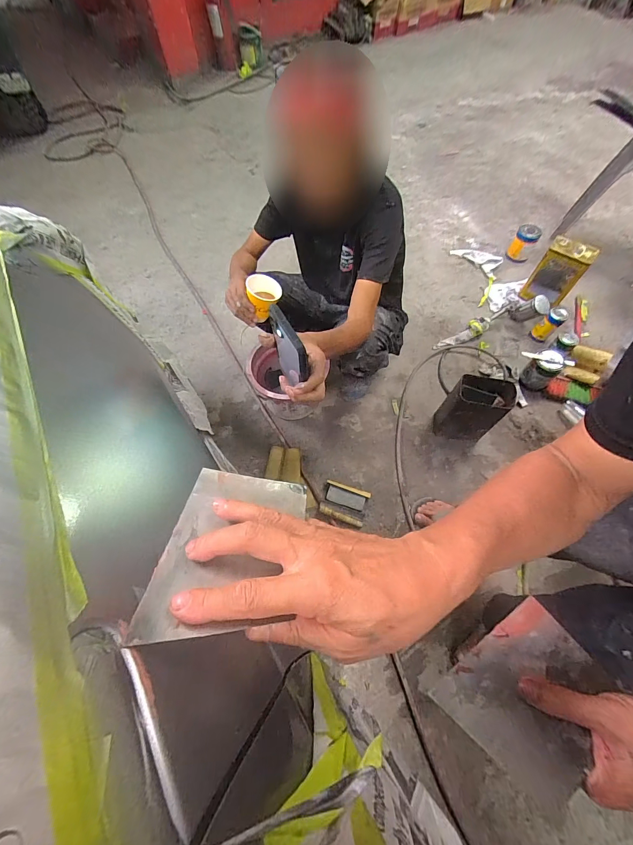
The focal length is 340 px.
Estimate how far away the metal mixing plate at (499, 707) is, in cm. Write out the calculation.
Endpoints: (460, 653), (583, 777)
Physical size ≈ 14.9 cm
Size in the image = sqrt((583 - 460)^2 + (777 - 653)^2) = 175 px
Distance from the camera = focal length * physical size / size in the image = 340 * 14.9 / 175 = 28.9 cm
